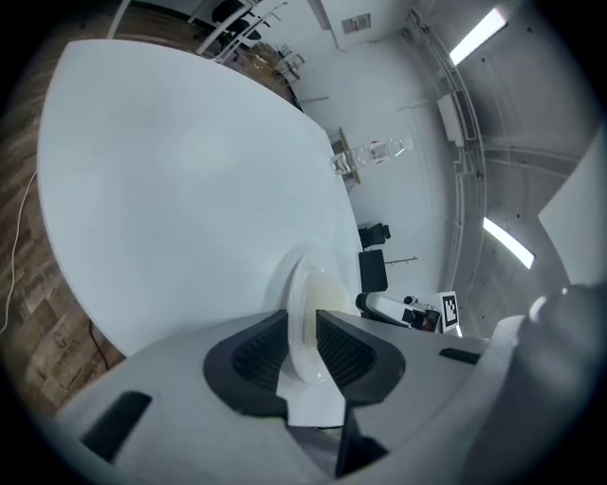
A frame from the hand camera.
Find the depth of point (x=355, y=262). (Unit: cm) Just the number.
40.8

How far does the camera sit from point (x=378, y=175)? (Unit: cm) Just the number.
276.9

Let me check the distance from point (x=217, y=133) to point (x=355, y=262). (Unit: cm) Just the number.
41.7

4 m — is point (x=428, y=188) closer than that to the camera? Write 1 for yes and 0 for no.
1

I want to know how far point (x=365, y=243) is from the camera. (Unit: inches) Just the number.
128.9

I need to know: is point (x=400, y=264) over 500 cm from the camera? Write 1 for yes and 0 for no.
0

